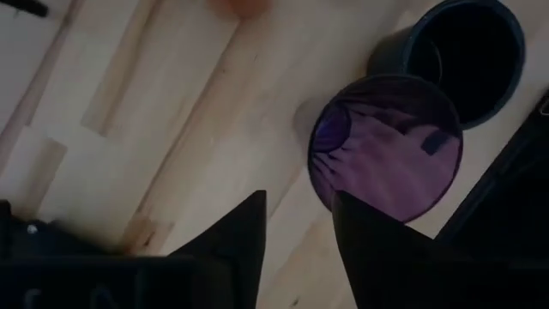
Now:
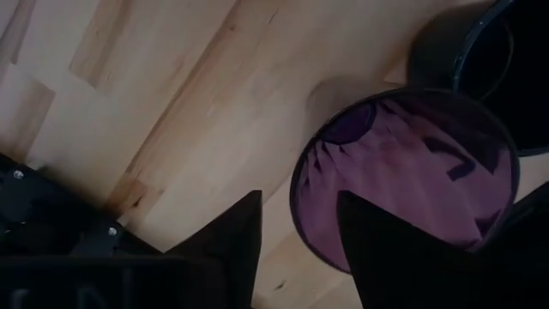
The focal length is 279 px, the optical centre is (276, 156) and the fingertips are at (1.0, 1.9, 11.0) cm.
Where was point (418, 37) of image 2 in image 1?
[370, 60]
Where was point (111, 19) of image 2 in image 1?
[119, 77]
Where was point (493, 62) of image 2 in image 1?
[429, 69]
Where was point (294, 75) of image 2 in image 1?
[279, 101]
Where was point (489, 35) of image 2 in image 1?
[420, 51]
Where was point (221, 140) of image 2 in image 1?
[223, 167]
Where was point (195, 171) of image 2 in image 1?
[201, 200]
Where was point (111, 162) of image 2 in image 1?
[121, 205]
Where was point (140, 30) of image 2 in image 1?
[145, 83]
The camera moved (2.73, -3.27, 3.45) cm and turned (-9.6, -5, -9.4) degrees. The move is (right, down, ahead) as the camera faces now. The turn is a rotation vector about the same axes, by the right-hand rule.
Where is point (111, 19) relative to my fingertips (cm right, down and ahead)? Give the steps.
Same point in image 1: (119, 77)
Lens distortion: small
Without the rotation = (119, 77) rotated by (9.6, 5, 9.4) degrees = (159, 4)
Shift in x = 159 - 111 = 48 px
Pixels from centre = 159 - 276 = -117 px
Depth = (focal length * move right - pixels from centre * move ahead) / shift = (279 * 2.73 - (-117) * 3.45) / 48 = (761.67 - (-403.65)) / 48 = 1165.32 / 48 = 24.3 cm
Right of the camera ≈ -14.6 cm
Down from the camera ≈ -12.2 cm
Offset = (right, down, depth) - fingertips = (-14.6, -12.2, 24.3) - (1.0, 1.9, 11.0) = (-15.6, -14.1, 13.3) cm
Would the fingertips close on that exact spot? no
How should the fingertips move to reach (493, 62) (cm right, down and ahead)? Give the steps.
Same point in image 1: (429, 69)
Lens distortion: small
Without the rotation = (429, 69) rotated by (9.6, 5, 9.4) degrees = (492, 40)
Shift in y = 40 - 62 = -22 px
Pixels from centre = 40 - 156 = -116 px
Depth = (focal length * move down - pixels from centre * move ahead) / shift = (279 * (-3.27) - (-116) * 3.45) / (-22) = (-912.33 - (-400.2)) / (-22) = -512.13 / (-22) = 23.3 cm
Right of the camera ≈ 18.4 cm
Down from the camera ≈ -8.0 cm
Offset = (right, down, depth) - fingertips = (18.4, -8.0, 23.3) - (1.0, 1.9, 11.0) = (17.4, -9.9, 12.3) cm
Would the fingertips close on that exact spot? no
